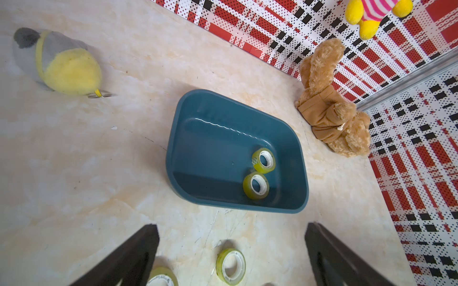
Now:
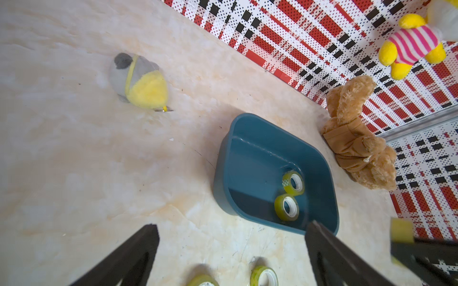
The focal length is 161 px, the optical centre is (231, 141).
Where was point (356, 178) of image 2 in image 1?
[333, 148]
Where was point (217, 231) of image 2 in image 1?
[175, 220]
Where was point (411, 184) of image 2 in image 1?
[389, 148]
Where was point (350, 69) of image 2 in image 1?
[321, 35]
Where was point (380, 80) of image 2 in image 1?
[353, 44]
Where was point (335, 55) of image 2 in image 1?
[303, 20]
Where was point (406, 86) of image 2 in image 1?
[380, 48]
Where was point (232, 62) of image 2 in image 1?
[190, 38]
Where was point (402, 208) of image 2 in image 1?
[382, 172]
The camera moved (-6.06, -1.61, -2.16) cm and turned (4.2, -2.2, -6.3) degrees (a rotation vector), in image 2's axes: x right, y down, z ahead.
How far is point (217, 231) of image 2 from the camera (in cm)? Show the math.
In image 1: (175, 220)
Lens distortion: small, but non-square pixels can throw off triangulation
Depth by eye ~ 24.3 cm
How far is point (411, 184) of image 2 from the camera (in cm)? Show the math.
In image 1: (389, 148)
Lens distortion: small
Without the rotation = (389, 148) rotated by (-4.2, 2.2, 6.3) degrees = (401, 179)
Parallax in x = 401 - 411 = -10 px
Pixels from centre = 401 - 231 = 170 px
Depth = (focal length * move right - pixels from centre * move ahead) / parallax = (161 * (-6.06) - 170 * (-2.16)) / (-10) = (-975.66 - (-367.2)) / (-10) = -608.46 / (-10) = 60.8 cm
